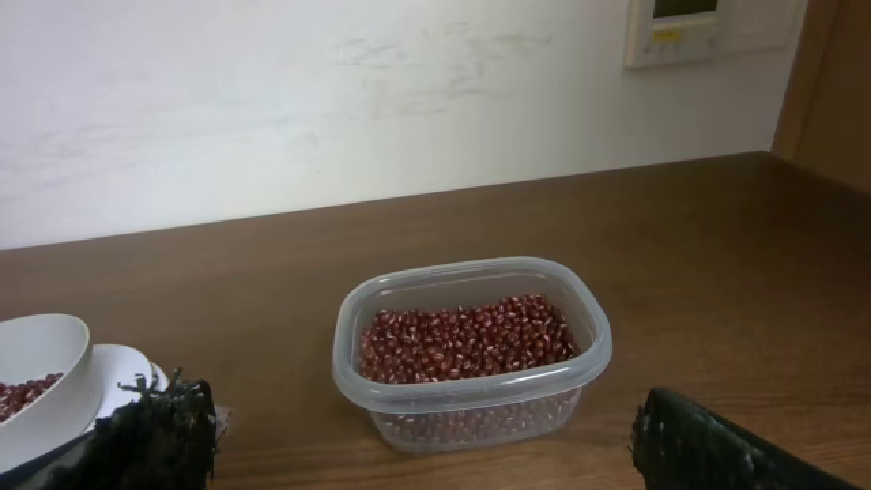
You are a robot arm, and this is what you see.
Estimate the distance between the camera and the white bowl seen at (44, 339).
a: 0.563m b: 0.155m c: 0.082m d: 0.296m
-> d
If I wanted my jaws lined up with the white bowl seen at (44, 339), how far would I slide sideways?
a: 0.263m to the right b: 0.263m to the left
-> b
